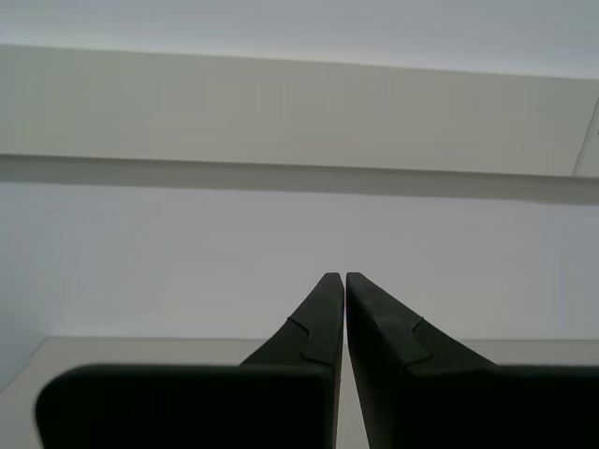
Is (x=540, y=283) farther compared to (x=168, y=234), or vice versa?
(x=540, y=283)

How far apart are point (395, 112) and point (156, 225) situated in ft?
1.15

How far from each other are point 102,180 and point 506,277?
2.015ft

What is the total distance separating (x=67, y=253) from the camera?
1.713ft

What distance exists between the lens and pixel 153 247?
52.7 centimetres

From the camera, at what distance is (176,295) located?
1.837ft

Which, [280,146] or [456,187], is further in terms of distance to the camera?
[456,187]

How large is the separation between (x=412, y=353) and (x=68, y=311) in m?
0.64

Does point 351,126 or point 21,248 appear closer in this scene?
point 351,126

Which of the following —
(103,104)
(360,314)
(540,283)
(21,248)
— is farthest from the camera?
(540,283)

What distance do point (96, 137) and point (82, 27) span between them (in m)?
0.12

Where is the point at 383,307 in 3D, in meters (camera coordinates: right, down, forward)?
(0.017, 0.017, 0.080)

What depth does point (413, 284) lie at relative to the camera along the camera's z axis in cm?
57.8

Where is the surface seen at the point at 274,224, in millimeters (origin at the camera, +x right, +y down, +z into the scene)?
(-45, -5, 526)

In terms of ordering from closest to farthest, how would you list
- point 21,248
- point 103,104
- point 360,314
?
point 360,314 → point 103,104 → point 21,248

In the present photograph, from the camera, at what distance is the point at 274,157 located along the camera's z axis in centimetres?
44.1

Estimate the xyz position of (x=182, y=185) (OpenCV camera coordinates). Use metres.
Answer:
(-0.167, -0.057, 0.494)

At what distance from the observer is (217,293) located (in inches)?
22.18

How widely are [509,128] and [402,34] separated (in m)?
0.17

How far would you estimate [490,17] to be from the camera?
1.403 ft

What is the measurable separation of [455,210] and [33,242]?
0.60m

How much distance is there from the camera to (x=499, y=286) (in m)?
0.59

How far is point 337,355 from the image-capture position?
0.06m
